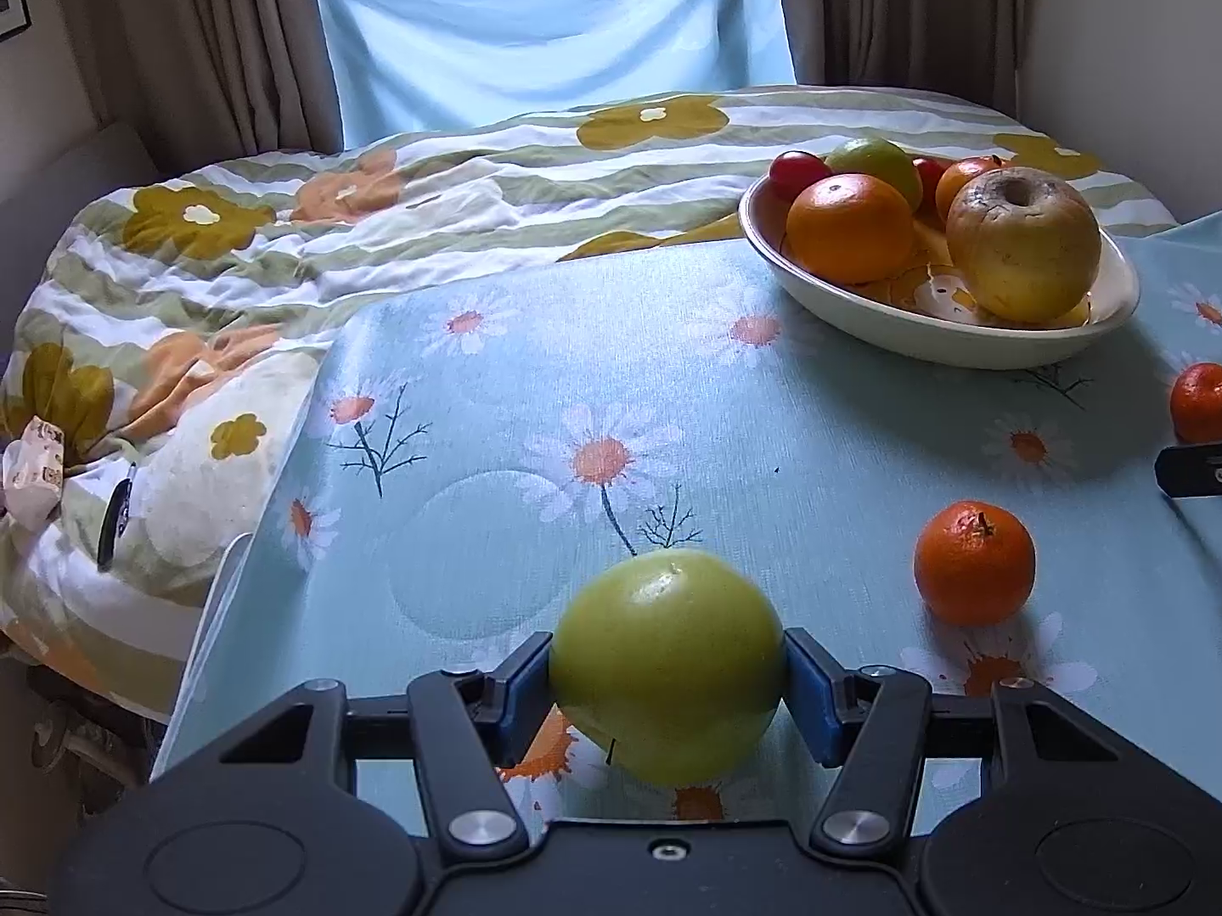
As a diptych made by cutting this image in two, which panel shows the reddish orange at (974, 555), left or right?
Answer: Right
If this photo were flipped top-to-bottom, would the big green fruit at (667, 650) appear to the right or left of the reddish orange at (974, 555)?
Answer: Left
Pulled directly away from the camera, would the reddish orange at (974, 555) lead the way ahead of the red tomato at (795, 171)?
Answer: No
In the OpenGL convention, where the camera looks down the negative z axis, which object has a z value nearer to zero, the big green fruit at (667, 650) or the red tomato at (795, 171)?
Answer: The big green fruit
